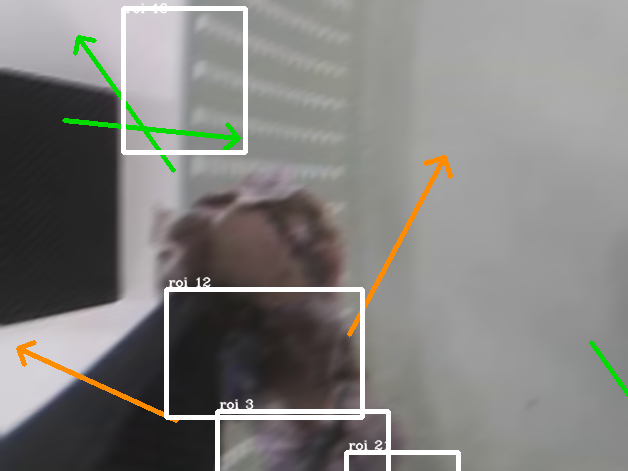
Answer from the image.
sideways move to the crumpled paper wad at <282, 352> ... 18 mm left.
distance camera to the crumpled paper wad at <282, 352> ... 120 mm.
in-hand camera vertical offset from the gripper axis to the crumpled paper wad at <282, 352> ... 4 mm down.
